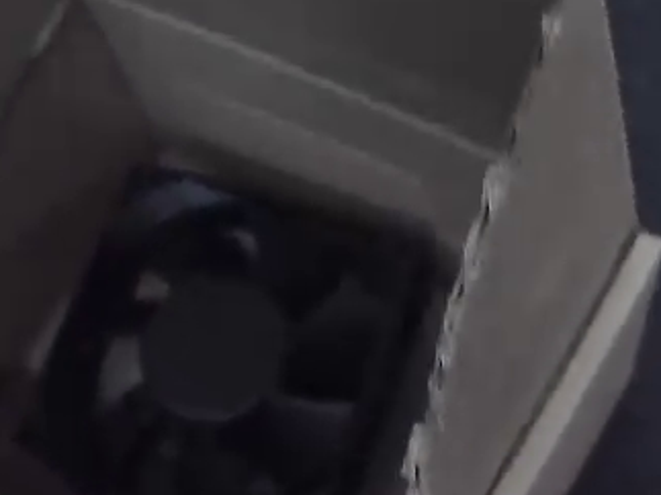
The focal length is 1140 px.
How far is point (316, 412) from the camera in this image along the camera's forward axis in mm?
317

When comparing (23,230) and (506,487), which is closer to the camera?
(506,487)

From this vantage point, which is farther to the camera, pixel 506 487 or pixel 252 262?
pixel 252 262

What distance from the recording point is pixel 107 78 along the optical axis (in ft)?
1.089

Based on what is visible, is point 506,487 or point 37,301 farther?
point 37,301

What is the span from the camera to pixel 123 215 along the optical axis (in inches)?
13.18

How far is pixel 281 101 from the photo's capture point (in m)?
0.299

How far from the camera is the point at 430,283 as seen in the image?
333mm

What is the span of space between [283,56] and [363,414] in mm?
98

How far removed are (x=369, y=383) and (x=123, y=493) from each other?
8.1 cm

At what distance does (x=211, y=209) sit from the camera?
341mm

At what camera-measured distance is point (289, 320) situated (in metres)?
0.322

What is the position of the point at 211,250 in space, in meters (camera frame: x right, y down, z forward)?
(-0.036, 0.001, 0.346)

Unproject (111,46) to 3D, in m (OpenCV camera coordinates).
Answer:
(-0.065, -0.061, 0.323)

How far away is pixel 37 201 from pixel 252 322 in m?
0.076

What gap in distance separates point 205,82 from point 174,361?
79 mm

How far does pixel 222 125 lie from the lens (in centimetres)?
33.5

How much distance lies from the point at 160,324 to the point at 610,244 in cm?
14.4

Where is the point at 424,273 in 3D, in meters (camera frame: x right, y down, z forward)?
(0.027, 0.007, 0.327)

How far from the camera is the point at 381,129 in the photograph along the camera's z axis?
0.932 ft

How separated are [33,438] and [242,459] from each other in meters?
0.062
